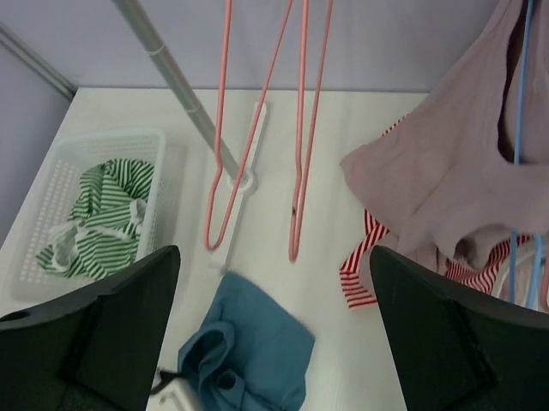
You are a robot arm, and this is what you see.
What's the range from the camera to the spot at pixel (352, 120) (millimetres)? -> approximately 672mm
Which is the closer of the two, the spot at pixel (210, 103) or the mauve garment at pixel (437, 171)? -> the mauve garment at pixel (437, 171)
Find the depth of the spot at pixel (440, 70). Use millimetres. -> approximately 603mm
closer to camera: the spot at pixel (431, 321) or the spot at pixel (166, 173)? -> the spot at pixel (431, 321)
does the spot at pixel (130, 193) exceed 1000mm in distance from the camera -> no
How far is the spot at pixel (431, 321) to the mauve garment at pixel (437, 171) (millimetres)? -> approximately 500mm
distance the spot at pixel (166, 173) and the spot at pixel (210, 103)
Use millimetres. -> approximately 193mm
